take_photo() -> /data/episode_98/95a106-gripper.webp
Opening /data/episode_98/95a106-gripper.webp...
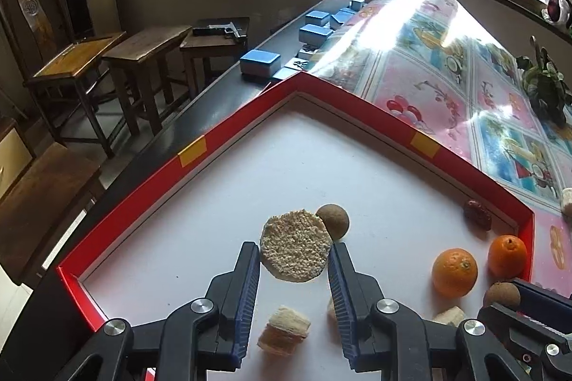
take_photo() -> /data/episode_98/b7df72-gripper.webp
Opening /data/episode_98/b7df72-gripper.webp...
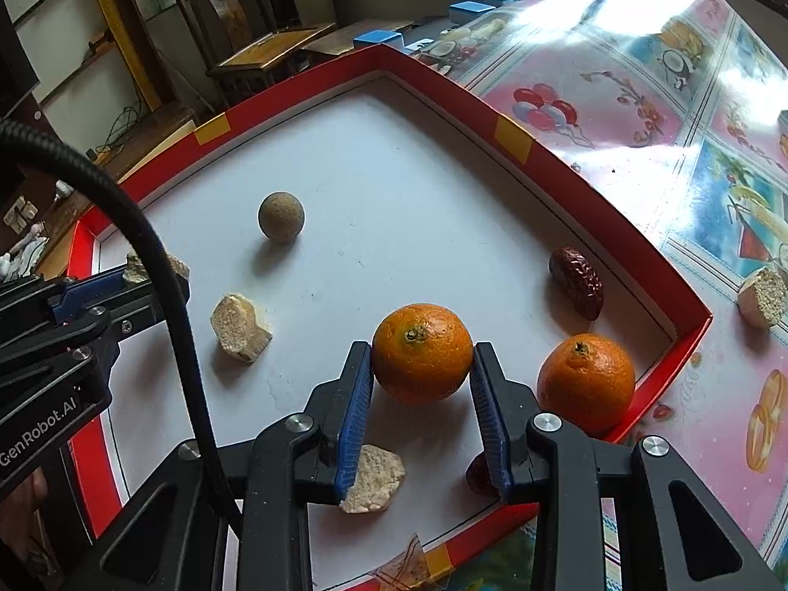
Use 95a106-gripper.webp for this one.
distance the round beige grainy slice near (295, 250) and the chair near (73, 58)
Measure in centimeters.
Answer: 142.7
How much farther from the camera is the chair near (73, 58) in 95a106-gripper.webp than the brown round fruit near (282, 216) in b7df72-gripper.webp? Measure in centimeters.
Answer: 80.1
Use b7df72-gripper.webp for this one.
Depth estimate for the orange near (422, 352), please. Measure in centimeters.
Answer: 10.7
